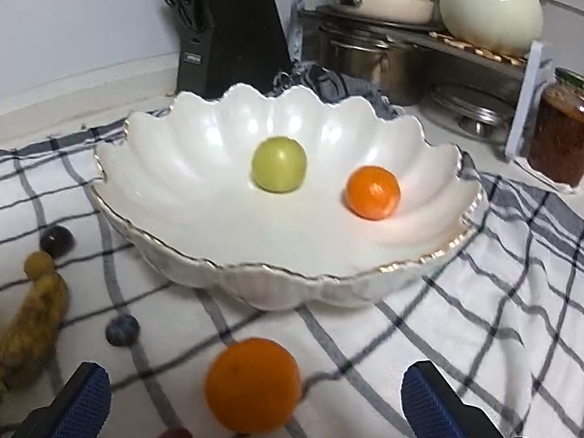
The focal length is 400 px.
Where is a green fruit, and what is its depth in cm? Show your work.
Pixel: (280, 160)
Edges: (279, 136), (279, 193)
Apparent size = 193 - 136 = 57 px
Physical size ≈ 4.8 cm
Depth = focal length × physical size / apparent size = 400 × 4.8 / 57 = 33.7 cm
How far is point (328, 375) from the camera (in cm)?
21.5
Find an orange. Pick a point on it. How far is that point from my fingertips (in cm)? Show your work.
Where the fingertips would meet: at (258, 362), depth ≈ 12.9 cm
Orange: at (251, 388), depth ≈ 17.0 cm
Forward = object depth - fingertip depth = 17.0 - 12.9 = 4.1 cm
Right of the fingertips ≈ -0.3 cm
Down from the fingertips ≈ 2.4 cm
Straight-line distance = √(forward² + right² + down²) = √(4.1² + (-0.3)² + 2.4²) = 4.8 cm
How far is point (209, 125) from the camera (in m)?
0.373
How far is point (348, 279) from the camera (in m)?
0.186
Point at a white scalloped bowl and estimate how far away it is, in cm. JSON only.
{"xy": [176, 189], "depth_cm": 33.6}
